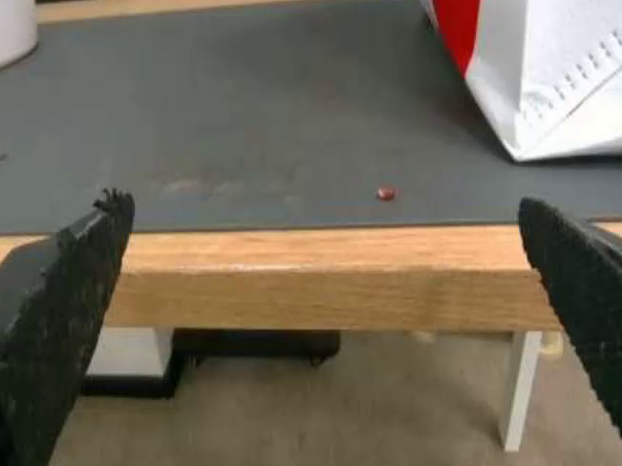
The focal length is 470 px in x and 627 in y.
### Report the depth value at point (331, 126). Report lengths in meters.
~0.272 meters

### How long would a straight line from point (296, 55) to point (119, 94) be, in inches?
~5.5 inches

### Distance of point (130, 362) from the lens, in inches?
~45.5 inches

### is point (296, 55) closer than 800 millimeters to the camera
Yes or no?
yes

